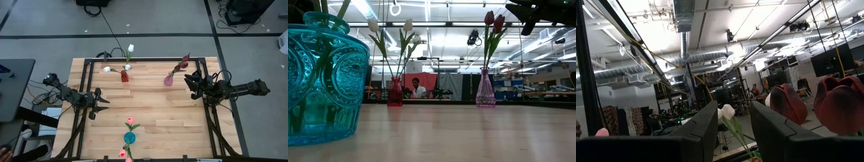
camera depth of pixel (829, 54) ... 2.5 m
nearer of pixel (847, 48) and pixel (755, 91) ... Pixel (847, 48)
depth to pixel (619, 93) ... 4.8 m
pixel (746, 68) camera depth ... 5.7 m
camera depth of pixel (797, 69) ... 5.0 m
